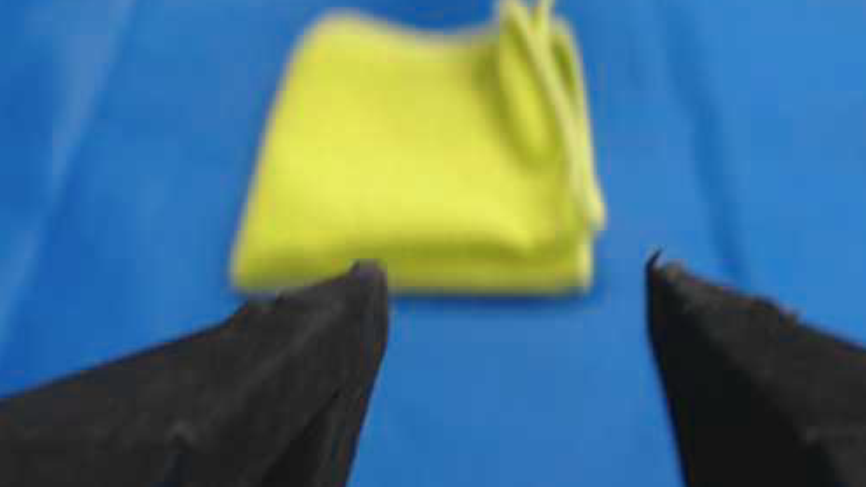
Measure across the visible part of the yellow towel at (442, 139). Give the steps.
Real size ≈ 13.5 cm
Endpoints: (266, 137), (590, 141)
Size in pixels = √((590 - 266)² + (141 - 137)²) = 324 px
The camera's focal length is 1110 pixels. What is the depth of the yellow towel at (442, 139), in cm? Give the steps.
Distance = focal length × real size / size in pixels = 1110 × 13.5 / 324 = 46.2 cm
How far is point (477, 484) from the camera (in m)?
0.354
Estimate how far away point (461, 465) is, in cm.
36.0
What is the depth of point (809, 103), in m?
0.497
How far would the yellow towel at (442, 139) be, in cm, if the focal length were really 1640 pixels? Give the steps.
Distance = focal length × real size / size in pixels = 1640 × 13.5 / 324 = 68.3 cm
